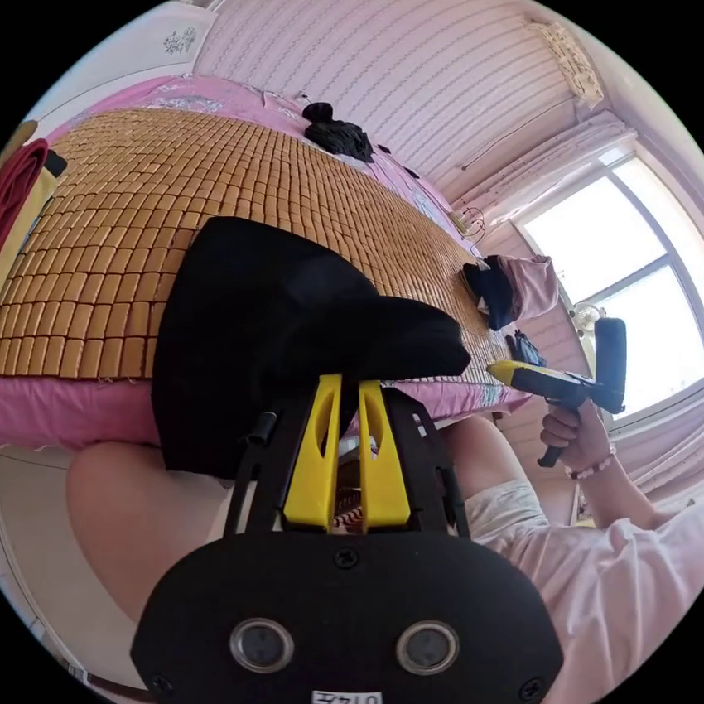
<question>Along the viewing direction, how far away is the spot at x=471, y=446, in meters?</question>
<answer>roughly 0.395 meters</answer>
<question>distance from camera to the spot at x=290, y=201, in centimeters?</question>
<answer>roughly 38.8 centimeters</answer>
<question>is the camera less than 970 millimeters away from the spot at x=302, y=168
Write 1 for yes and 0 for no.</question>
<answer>1</answer>
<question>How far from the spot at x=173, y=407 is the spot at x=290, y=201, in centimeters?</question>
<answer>roughly 40.4 centimeters</answer>
